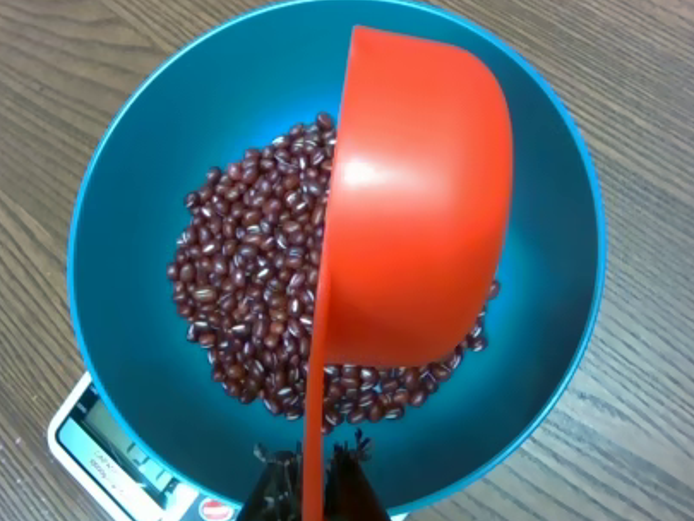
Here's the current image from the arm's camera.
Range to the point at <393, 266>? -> Roughly 10.1 centimetres from the viewpoint.
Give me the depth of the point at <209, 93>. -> It's about 20.8 centimetres away.
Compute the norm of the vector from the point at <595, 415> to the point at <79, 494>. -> Roughly 24.4 centimetres.
